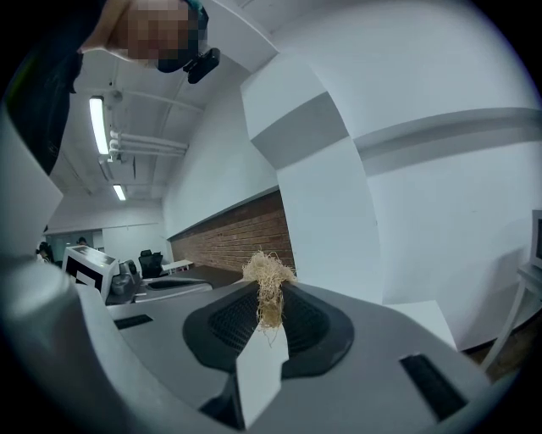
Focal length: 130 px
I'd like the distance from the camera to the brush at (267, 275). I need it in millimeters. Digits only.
99

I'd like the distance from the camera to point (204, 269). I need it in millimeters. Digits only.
1581

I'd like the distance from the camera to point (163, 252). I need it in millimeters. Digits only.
3662

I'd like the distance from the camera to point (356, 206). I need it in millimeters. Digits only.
443

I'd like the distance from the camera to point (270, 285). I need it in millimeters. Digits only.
97

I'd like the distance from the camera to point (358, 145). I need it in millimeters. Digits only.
475

